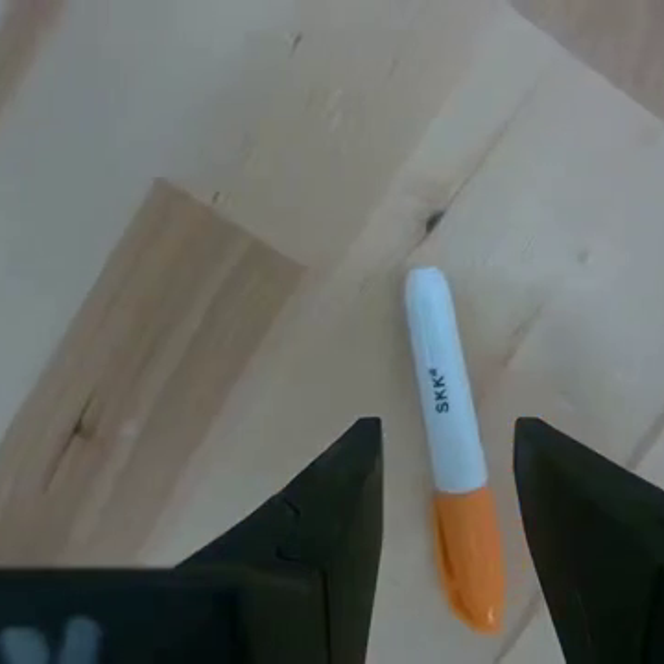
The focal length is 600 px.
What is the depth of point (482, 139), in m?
0.135
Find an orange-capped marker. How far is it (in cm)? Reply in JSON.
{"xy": [449, 460], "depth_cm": 13.7}
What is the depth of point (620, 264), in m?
0.142
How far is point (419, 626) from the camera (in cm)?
15.0
